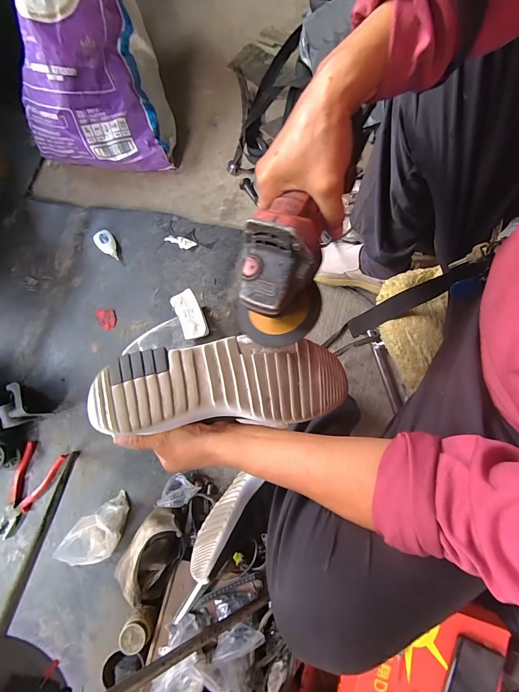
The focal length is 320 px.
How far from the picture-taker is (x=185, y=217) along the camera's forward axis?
84.8cm

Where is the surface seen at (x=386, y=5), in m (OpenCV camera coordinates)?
(0.100, -0.262, 0.254)

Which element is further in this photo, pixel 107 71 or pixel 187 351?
pixel 107 71

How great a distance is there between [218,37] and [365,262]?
2.630 feet

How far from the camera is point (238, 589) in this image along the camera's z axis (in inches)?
21.66

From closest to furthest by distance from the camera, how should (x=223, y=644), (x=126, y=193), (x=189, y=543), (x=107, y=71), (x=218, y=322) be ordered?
(x=218, y=322)
(x=223, y=644)
(x=189, y=543)
(x=107, y=71)
(x=126, y=193)

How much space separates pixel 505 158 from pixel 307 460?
0.393 metres

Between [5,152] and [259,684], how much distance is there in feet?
3.993

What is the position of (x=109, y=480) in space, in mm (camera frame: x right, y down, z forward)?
(-303, 280, 670)

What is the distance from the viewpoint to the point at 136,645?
526mm

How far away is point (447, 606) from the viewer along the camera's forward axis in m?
0.251

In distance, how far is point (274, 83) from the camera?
0.890m

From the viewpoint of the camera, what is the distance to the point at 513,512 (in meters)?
0.181

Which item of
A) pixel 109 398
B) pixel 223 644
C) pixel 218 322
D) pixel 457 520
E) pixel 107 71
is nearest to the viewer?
pixel 457 520

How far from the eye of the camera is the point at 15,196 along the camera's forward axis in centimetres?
86.9

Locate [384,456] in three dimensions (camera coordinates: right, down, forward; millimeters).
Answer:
(111, 98, 267)

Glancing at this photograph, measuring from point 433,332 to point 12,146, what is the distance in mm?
1034

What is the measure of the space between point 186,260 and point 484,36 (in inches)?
26.03

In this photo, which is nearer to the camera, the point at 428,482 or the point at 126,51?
the point at 428,482

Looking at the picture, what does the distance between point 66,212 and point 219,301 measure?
17.36 inches

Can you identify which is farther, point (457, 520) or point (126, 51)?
point (126, 51)

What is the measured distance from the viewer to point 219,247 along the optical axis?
82.0 cm

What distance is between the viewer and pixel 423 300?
44.9cm
